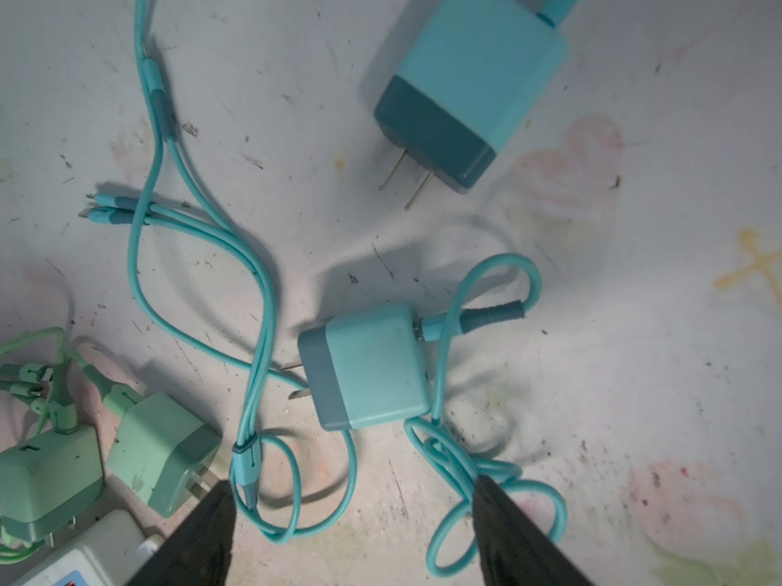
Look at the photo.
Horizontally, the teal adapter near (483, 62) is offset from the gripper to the right.
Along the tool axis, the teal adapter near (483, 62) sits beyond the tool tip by 5.5 centimeters.
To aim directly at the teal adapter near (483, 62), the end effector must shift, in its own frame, up.
